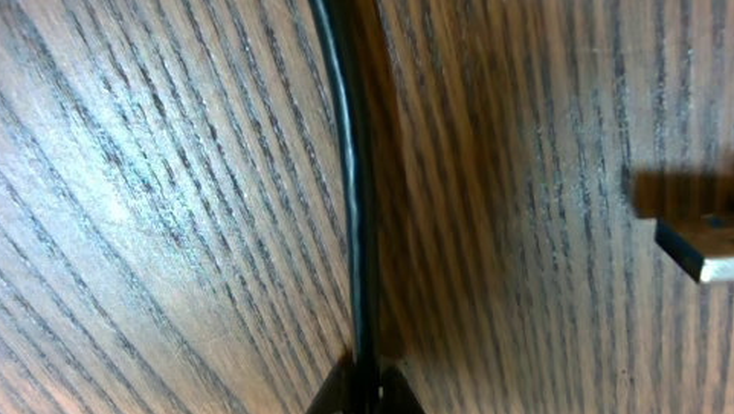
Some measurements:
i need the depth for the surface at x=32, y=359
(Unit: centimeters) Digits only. 9.8
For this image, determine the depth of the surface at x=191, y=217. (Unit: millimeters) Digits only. 80
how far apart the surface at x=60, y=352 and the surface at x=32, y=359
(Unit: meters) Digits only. 0.007
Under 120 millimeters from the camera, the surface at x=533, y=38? Yes
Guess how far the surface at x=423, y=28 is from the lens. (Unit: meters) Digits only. 0.065
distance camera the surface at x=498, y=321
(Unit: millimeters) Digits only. 85
